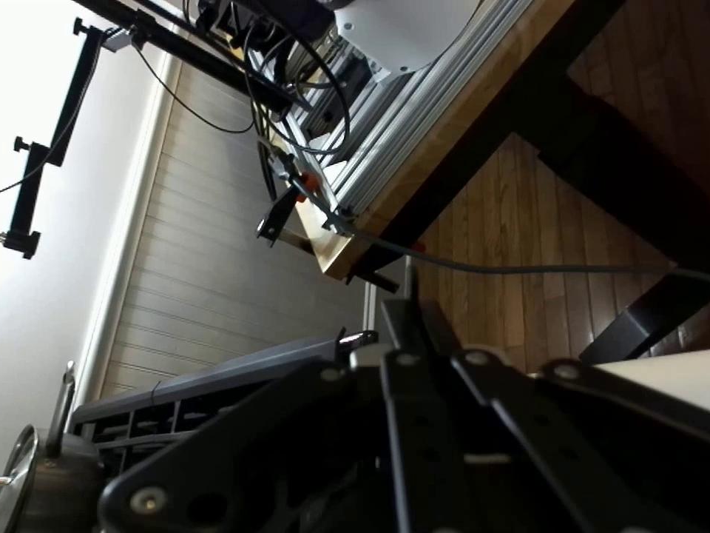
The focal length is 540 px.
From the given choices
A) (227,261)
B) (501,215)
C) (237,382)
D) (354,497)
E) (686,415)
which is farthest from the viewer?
(501,215)

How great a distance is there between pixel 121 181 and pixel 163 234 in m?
0.136

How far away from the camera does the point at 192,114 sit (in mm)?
1217

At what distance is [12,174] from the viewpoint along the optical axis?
0.733 metres

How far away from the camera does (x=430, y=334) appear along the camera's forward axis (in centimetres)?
14.3

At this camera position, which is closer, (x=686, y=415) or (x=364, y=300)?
(x=686, y=415)

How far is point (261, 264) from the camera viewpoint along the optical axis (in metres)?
1.233

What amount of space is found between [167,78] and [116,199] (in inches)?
12.68

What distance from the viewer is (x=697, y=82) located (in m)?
1.300

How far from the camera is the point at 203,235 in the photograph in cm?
115.2

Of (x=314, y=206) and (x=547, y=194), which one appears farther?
(x=547, y=194)

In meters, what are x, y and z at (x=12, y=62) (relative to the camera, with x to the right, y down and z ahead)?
(-0.659, -0.393, 1.003)

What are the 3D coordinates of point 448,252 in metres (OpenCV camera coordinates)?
(0.285, -0.044, 1.694)

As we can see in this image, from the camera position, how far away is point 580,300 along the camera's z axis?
1.286 m

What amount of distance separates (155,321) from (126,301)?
68 mm

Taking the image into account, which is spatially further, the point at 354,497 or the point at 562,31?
the point at 562,31

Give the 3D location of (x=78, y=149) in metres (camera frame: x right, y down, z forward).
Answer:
(-0.548, -0.233, 1.042)

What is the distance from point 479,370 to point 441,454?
3.8cm

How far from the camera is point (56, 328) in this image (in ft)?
3.040

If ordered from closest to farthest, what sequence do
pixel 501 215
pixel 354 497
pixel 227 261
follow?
pixel 354 497, pixel 227 261, pixel 501 215

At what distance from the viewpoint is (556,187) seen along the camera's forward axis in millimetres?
1465

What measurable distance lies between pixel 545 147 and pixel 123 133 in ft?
2.812

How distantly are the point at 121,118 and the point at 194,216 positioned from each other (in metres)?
0.256
